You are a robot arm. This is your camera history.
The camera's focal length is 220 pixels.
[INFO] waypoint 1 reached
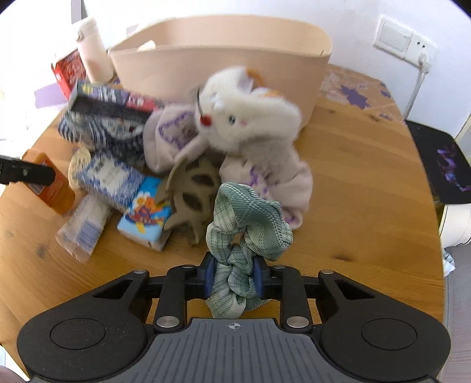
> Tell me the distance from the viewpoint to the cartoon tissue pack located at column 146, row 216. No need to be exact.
0.19 m
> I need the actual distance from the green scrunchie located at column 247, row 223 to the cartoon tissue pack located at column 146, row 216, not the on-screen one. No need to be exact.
0.12 m
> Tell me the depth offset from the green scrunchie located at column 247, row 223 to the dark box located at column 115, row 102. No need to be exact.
0.06 m
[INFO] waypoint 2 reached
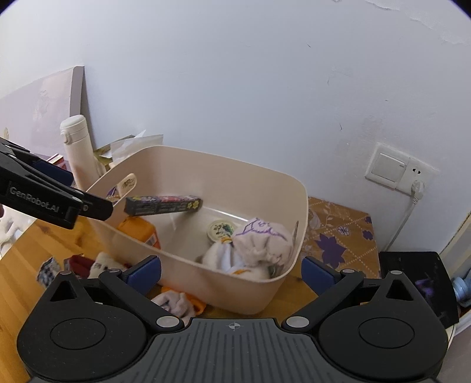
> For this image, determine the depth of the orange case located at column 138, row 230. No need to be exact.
0.27 m
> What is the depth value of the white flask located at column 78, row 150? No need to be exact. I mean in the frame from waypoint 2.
0.35 m
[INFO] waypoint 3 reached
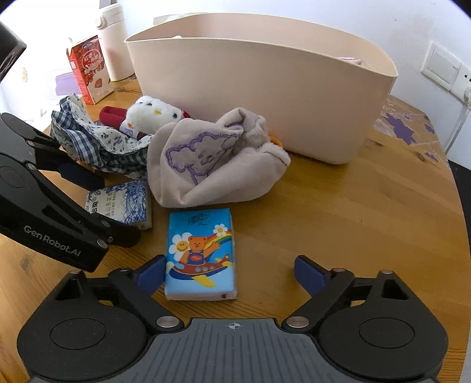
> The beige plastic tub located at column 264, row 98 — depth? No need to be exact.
0.16 m
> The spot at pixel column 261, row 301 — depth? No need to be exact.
0.14 m
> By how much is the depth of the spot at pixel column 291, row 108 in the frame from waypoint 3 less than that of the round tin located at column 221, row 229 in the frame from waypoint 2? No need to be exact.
0.20 m
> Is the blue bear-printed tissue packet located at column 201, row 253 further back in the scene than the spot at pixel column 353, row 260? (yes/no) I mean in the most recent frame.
No
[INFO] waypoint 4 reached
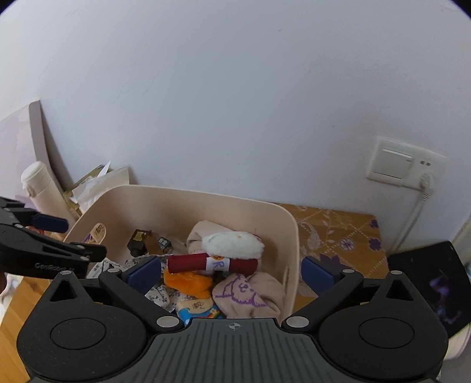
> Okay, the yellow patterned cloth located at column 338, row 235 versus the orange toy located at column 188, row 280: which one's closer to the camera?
The orange toy
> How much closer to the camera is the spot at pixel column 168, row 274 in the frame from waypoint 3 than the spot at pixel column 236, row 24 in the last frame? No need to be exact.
0.12 m
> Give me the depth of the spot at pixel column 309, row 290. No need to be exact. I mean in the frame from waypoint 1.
0.09 m
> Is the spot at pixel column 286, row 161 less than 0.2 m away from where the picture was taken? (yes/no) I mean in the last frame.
No
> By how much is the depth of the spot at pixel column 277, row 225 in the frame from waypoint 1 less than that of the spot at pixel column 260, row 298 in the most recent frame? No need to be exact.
0.10 m
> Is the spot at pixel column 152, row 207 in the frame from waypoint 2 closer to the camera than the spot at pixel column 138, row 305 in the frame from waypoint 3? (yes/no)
No
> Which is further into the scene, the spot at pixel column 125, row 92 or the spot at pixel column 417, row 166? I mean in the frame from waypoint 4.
The spot at pixel column 125, row 92
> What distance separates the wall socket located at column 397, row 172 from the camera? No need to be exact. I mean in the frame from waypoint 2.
0.38 m
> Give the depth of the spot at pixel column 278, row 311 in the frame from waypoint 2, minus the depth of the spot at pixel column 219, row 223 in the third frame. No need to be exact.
0.13 m
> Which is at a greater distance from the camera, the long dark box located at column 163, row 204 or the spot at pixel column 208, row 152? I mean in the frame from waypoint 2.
The spot at pixel column 208, row 152
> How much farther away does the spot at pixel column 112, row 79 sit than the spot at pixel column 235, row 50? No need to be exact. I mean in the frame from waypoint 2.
0.08 m
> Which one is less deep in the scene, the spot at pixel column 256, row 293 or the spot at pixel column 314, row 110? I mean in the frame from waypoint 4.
The spot at pixel column 256, row 293
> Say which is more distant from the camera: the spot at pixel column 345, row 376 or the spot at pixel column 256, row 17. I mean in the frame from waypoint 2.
The spot at pixel column 256, row 17
